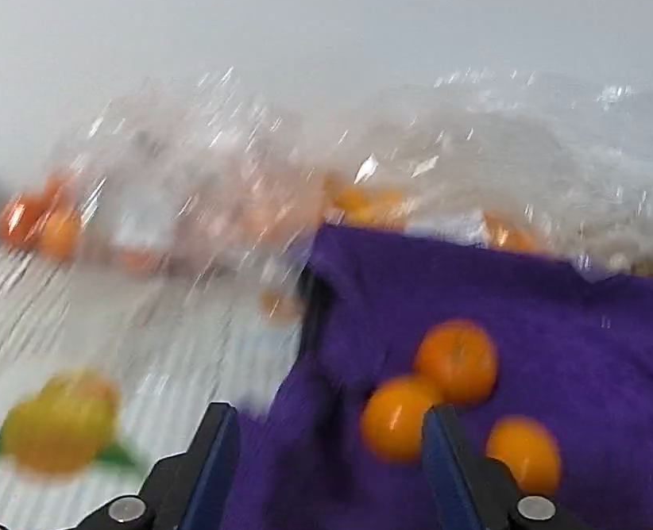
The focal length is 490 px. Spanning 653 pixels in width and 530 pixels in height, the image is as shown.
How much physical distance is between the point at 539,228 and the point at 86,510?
32.1 cm

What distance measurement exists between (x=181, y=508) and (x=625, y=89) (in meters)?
0.387

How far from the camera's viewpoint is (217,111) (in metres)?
0.294

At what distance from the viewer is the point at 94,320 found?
25.0 centimetres

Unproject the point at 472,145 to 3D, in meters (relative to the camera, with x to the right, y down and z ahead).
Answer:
(0.105, -0.087, 0.337)

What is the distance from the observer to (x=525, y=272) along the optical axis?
304mm

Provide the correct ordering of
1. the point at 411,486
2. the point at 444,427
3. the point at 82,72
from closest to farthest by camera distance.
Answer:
the point at 444,427
the point at 411,486
the point at 82,72

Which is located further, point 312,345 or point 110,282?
point 110,282

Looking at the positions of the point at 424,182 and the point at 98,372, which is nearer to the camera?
the point at 98,372

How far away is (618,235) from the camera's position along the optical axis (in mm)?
322

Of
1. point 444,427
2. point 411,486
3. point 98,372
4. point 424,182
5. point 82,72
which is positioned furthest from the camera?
point 82,72

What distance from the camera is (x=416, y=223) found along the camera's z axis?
323 millimetres

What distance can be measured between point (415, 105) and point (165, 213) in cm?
19.7

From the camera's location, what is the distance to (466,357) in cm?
21.7

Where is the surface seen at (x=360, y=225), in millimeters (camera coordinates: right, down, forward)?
(21, -25, 307)

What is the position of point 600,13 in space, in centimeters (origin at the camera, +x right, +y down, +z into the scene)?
(23.3, -22.0, 33.1)

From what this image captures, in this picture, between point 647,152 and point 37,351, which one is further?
point 647,152

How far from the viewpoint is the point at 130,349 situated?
0.774 ft

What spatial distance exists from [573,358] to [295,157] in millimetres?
215

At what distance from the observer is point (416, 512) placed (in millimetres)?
173

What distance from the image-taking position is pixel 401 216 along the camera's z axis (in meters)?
0.318

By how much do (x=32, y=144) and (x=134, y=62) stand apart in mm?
130

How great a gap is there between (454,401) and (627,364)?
0.144 meters
